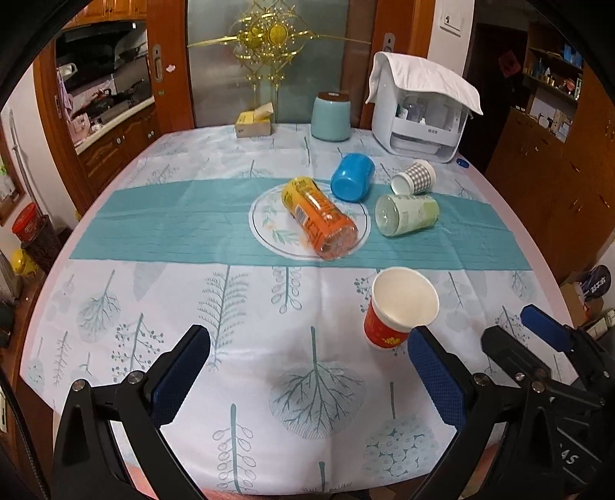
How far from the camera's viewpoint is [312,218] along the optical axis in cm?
31.1

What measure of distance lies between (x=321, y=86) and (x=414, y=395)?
862mm

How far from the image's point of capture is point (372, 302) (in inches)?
8.31

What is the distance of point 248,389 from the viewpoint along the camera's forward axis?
21.5cm

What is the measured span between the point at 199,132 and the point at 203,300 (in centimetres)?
65.1

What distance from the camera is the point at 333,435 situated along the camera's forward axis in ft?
0.619

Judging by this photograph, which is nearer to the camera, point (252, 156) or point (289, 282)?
point (289, 282)

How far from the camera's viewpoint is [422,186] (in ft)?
1.394

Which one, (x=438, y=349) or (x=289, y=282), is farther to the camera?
(x=289, y=282)

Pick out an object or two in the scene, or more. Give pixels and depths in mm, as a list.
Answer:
- orange bottle [319,217]: 305 mm
- blue cup [352,181]: 385 mm

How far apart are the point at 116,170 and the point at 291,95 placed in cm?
129.3

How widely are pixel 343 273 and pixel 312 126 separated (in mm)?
491

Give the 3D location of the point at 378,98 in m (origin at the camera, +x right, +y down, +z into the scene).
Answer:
(0.209, -0.468, 0.541)

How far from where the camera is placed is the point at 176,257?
31.9 centimetres

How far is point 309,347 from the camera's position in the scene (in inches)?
9.87

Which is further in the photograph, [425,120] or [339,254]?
[425,120]

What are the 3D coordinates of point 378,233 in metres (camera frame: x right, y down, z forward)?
(0.119, -0.046, 0.376)

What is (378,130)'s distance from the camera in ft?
1.933
